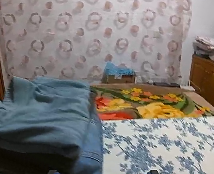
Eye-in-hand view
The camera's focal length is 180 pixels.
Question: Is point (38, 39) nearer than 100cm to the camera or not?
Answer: no

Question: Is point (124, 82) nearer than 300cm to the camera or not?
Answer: yes

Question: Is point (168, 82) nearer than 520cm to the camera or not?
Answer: yes

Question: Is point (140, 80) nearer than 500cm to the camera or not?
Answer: yes

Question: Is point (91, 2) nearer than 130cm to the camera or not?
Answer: no

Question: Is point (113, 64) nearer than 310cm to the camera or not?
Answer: yes

